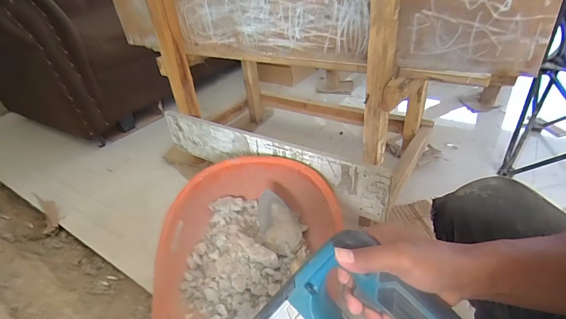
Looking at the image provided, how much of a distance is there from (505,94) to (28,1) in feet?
5.709

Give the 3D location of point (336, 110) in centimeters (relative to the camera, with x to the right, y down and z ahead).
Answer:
(19.7, -18.0, 121.5)

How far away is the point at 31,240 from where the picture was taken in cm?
101.2

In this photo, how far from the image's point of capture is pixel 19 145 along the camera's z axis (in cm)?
147.7

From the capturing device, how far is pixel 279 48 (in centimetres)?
80.8

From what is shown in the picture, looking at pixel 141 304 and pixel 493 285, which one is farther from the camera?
pixel 141 304

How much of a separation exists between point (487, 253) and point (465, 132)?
3.641 feet

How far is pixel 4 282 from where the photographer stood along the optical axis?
2.948 feet

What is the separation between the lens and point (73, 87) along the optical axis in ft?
4.096

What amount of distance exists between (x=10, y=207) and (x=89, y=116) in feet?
1.391

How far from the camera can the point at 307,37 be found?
29.09 inches

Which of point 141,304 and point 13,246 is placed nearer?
point 141,304

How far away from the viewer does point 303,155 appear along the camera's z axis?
84.2 centimetres

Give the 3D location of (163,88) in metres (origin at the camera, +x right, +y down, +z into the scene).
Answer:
(-0.522, -0.309, 1.436)

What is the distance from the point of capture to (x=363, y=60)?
0.709 meters

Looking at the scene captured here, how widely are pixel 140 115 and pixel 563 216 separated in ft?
5.292

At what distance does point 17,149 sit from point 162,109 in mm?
640

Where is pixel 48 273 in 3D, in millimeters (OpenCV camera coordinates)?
(-652, 315, 909)

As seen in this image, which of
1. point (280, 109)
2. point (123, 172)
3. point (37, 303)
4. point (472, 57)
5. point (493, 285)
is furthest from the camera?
point (280, 109)

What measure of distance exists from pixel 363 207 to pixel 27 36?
121.7 centimetres

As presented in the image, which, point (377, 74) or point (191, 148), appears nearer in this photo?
point (377, 74)

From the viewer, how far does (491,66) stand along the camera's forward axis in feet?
1.929

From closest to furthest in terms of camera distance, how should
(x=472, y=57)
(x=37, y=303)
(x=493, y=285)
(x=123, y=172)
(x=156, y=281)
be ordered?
(x=493, y=285) → (x=472, y=57) → (x=156, y=281) → (x=37, y=303) → (x=123, y=172)
